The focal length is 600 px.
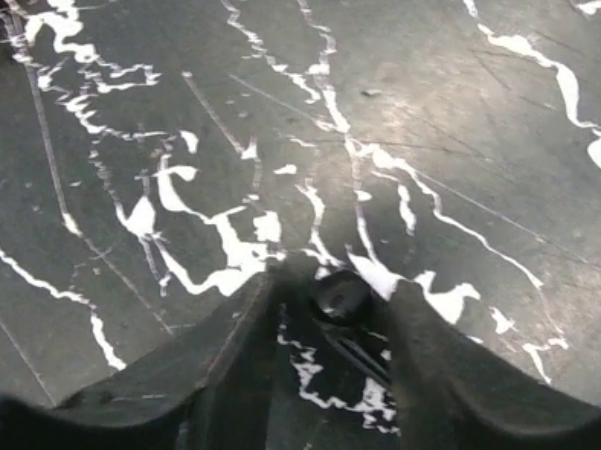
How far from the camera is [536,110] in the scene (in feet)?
0.47

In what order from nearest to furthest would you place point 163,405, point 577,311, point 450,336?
point 163,405
point 450,336
point 577,311

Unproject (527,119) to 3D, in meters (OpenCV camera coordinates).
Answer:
(0.057, -0.026, 0.145)

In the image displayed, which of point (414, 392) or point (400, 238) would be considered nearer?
point (414, 392)

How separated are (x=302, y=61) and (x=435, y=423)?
100 mm

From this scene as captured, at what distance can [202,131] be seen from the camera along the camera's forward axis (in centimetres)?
15.7

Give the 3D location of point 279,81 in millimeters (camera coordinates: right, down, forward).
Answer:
(-5, -37, 154)

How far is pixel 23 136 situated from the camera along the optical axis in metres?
0.17

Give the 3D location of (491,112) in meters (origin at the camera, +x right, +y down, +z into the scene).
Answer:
(0.048, -0.028, 0.146)

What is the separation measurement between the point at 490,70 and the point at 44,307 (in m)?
0.13

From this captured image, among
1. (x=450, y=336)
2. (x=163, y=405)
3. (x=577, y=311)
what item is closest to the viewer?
(x=163, y=405)

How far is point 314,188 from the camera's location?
153mm

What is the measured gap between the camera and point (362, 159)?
0.15 meters

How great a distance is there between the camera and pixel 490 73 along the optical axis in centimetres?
14.6

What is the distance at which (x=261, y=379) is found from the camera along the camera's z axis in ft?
0.42

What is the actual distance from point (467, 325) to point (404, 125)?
53mm

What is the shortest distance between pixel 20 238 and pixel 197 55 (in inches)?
2.71

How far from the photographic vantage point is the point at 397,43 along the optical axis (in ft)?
0.49

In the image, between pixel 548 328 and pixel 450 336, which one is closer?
pixel 450 336

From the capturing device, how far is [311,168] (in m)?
0.15

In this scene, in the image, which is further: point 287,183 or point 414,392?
point 287,183
